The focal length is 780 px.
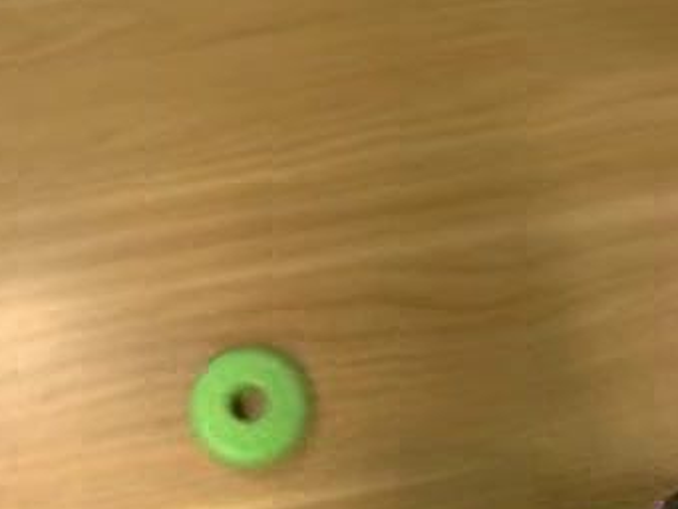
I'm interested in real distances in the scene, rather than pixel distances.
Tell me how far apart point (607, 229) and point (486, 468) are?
5.48 inches

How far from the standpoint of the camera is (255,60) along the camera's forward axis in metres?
0.418

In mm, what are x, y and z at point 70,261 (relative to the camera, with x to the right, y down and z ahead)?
(-129, 3, 367)

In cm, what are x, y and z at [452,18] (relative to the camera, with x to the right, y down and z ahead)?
(6.3, -13.1, 44.2)

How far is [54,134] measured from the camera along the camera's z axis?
389mm

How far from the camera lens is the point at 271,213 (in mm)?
388

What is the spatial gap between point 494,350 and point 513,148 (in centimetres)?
11.1

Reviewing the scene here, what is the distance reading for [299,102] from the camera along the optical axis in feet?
1.353

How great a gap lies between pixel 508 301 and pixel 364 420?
93 millimetres

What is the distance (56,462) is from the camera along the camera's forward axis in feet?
1.094

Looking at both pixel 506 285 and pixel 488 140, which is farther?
pixel 488 140

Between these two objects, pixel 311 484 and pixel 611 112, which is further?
pixel 611 112

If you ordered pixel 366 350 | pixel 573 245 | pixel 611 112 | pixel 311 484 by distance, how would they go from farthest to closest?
pixel 611 112, pixel 573 245, pixel 366 350, pixel 311 484

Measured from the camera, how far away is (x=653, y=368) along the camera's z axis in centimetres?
38.3

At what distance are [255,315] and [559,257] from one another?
0.155 meters

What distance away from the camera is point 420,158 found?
0.409m

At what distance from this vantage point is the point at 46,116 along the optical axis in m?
0.392

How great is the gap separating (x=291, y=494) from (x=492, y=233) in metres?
0.162

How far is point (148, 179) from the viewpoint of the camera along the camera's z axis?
0.386 m

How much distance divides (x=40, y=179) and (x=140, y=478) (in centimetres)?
15.6

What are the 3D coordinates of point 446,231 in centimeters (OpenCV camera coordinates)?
(5.3, -1.1, 39.6)

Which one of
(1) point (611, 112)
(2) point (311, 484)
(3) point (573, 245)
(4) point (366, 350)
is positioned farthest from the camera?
(1) point (611, 112)

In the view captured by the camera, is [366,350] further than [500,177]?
No
